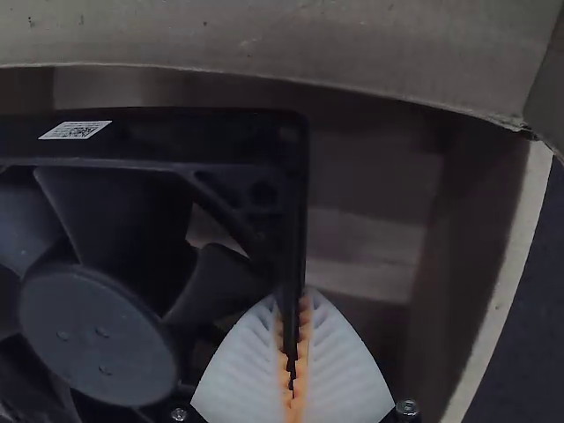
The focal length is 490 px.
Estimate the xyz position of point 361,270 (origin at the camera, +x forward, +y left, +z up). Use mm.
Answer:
(186, -28, -19)

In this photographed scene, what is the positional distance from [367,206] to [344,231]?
13mm

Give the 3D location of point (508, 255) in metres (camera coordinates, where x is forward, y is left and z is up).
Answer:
(0.088, -0.044, -0.007)

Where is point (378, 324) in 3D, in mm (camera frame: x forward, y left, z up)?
(192, -37, -42)

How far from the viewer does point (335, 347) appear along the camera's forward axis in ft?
0.397

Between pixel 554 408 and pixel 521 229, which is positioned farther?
pixel 554 408

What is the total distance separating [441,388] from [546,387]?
120 millimetres

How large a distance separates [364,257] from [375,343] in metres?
0.039

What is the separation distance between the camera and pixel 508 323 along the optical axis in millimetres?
185

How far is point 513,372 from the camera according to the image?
19.2 cm

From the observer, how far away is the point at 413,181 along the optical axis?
171 millimetres

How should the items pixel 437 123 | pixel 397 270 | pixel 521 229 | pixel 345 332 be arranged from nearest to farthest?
1. pixel 521 229
2. pixel 345 332
3. pixel 437 123
4. pixel 397 270

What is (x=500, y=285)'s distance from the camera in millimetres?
91

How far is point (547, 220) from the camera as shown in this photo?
16.7 cm

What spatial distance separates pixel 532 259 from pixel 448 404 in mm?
97

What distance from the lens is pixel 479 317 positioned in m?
0.097

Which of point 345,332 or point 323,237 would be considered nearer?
point 345,332

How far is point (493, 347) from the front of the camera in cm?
9.6

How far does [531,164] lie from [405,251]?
10.1 cm

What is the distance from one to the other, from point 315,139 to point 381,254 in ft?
0.164

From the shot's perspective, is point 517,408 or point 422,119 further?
point 517,408

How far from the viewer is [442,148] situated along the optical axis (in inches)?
6.45

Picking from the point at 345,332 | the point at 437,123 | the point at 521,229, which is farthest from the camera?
the point at 437,123
